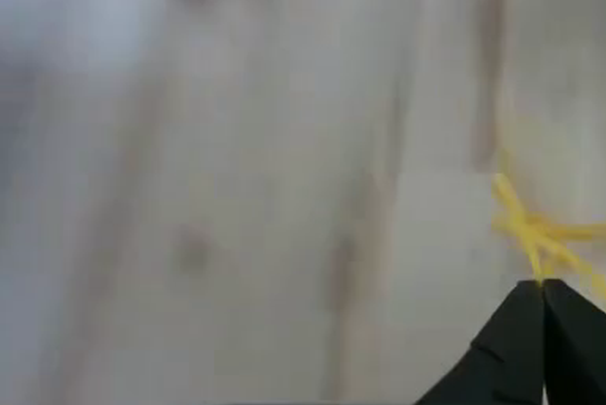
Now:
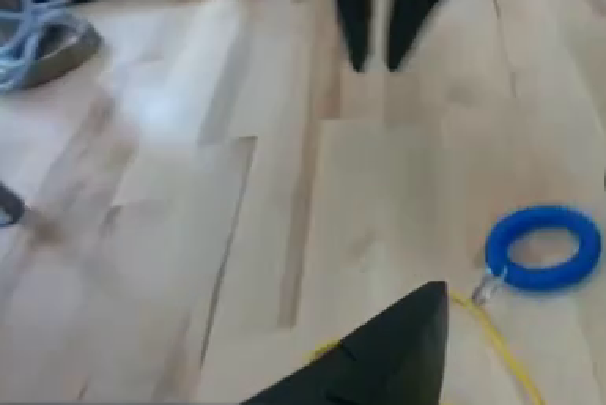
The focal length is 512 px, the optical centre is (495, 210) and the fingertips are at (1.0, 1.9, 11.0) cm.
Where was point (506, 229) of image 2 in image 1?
out of view
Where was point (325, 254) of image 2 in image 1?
[519, 97]
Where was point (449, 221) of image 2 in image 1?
out of view
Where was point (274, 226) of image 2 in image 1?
[458, 40]
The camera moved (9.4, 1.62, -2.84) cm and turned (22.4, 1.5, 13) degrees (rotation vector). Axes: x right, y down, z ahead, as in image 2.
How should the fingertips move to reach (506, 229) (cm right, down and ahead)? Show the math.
In image 1: out of view, so can't triangulate
Depth ≈ 25.7 cm
Right of the camera = (x - centre x) · depth / focal length = (506 - 495) · 25.7 / 512 = 0.6 cm
Down from the camera = (y - centre y) · depth / focal length = (229 - 210) · 25.7 / 512 = 1.0 cm
From the fingertips = (right, down, depth) - fingertips = (0.6, 1.0, 25.7) - (1.0, 1.9, 11.0) = (-0.4, -0.9, 14.7) cm
Would the fingertips close on that exact spot? no
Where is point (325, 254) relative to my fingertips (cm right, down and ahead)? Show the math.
In image 1: (519, 97)
Lens distortion: small
With the camera's turn undone = (519, 97) rotated by (-22.4, -1.5, -13) degrees = (502, 297)
Disparity in x = 502 - 325 = 177 px
Pixels from centre = 502 - 495 = 7 px
Depth = (focal length · move right - pixels from centre · move ahead) / disparity = (512 · 9.4 - 7 · (-2.84)) / 177 = (4812.8 - (-19.88)) / 177 = 4832.68 / 177 = 27.3 cm
Right of the camera = (x - centre x) · depth / focal length = (325 - 495) · 27.3 / 512 = -9.1 cm
Down from the camera = (y - centre y) · depth / focal length = (254 - 210) · 27.3 / 512 = 2.3 cm
From the fingertips = (right, down, depth) - fingertips = (-9.1, 2.3, 27.3) - (1.0, 1.9, 11.0) = (-10.1, 0.4, 16.3) cm
Would the fingertips close on that exact spot? no
